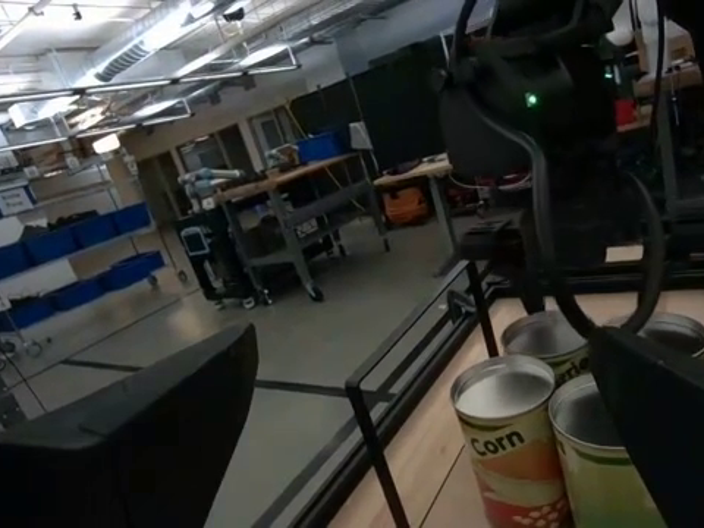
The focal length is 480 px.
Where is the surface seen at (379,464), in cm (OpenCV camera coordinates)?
(1.8, 13.1, 30.8)

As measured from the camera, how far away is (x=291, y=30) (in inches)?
197.86

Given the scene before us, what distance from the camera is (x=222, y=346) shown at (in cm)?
9.1

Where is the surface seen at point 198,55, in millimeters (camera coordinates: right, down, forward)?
(-1605, -2211, 5171)

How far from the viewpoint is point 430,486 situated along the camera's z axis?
42.0 cm

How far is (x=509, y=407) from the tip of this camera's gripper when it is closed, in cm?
19.3

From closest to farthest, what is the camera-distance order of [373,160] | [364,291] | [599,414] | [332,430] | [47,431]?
1. [47,431]
2. [599,414]
3. [332,430]
4. [364,291]
5. [373,160]

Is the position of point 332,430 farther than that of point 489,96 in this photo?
Yes

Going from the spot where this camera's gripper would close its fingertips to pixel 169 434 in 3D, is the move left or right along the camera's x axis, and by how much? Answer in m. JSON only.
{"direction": "left", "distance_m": 0.046}

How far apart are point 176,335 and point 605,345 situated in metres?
4.243

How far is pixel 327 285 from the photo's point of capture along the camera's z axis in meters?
4.038

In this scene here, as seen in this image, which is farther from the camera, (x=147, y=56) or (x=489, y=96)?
(x=147, y=56)

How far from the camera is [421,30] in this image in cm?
470.4

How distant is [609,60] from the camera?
29.0 cm

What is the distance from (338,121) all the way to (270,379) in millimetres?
2814

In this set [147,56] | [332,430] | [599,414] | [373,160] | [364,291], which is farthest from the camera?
[147,56]

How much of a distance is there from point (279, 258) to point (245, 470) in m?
2.101

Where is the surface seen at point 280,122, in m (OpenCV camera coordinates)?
(-0.752, -1.525, 5.208)

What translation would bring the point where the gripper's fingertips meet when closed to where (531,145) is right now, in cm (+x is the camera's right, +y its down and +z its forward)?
(7.9, -8.5, 14.5)

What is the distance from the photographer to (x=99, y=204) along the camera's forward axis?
525.2 cm

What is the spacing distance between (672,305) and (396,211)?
13.917 feet

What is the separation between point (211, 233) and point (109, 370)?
130.2 cm

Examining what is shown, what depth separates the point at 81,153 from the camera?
16.987ft

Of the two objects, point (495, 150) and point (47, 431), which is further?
point (495, 150)

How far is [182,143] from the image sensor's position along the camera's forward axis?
528.5cm

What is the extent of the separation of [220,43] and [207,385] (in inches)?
223.06

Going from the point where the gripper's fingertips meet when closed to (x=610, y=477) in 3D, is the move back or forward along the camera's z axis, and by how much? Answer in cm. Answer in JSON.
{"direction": "forward", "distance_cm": 11.5}
